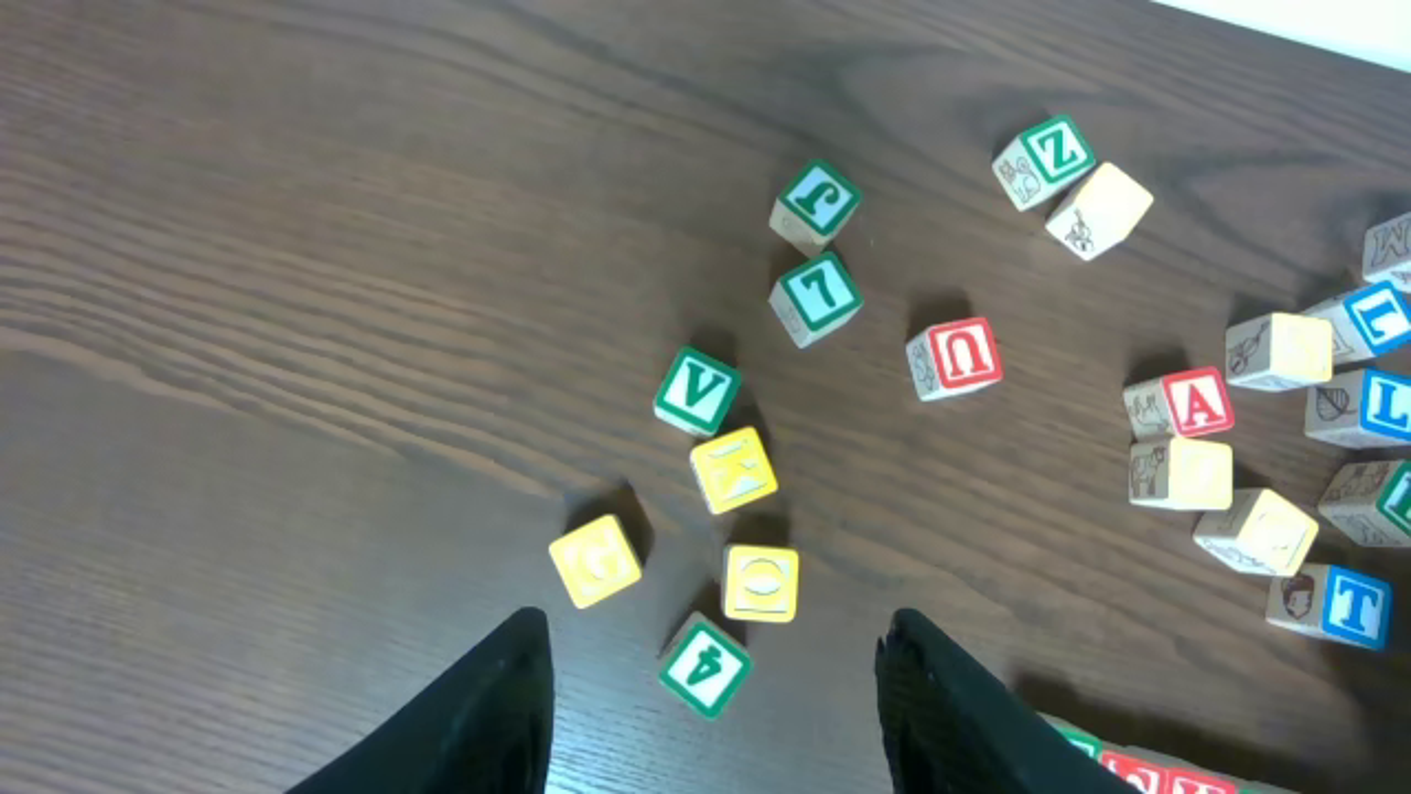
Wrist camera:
<question>Give me the width of the green cube at (706, 664), please. Give it in cm. Reply in plain English.</question>
<answer>About 3.3 centimeters across.</answer>
<question>camera to the green cube at (706, 664) distance pls
Give it in cm. Reply in plain English.</question>
<answer>That's 29.5 centimeters.</answer>
<question>distance from camera to the red cube at (960, 358), in cm? Reply in plain English.</question>
<answer>Around 32.5 centimeters.</answer>
